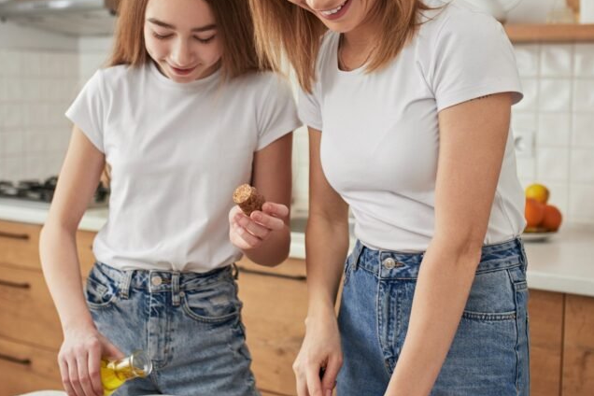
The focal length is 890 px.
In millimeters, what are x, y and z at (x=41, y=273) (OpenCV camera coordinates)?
(-834, 245, 2883)

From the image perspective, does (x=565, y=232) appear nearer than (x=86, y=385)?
No

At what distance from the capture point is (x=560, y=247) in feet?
7.49

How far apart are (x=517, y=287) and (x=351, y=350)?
0.85 feet

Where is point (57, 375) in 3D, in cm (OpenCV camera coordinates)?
(-78, 58, 289)

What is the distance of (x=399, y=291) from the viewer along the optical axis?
47.2 inches

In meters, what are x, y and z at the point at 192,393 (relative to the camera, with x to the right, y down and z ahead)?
(-0.16, 0.31, 1.40)

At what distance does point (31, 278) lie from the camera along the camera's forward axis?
292cm

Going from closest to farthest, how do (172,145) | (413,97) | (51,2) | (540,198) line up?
(413,97)
(172,145)
(540,198)
(51,2)

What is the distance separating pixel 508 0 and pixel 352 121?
5.01 feet

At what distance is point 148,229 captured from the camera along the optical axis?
1.42 meters

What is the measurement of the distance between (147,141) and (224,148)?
13 centimetres

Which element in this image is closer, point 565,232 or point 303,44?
point 303,44

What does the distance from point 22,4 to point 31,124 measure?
1.72ft

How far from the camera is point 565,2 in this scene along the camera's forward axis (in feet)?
8.02

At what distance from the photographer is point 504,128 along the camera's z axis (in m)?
1.08

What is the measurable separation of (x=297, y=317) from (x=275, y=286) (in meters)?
0.10

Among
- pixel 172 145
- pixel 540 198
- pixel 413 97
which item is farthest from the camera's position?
pixel 540 198

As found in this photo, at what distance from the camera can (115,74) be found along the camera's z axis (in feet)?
4.78

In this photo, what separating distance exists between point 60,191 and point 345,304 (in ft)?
1.66

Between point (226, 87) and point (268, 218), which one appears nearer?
point (268, 218)

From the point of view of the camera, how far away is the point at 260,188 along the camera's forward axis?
56.9 inches

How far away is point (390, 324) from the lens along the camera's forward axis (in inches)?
47.6
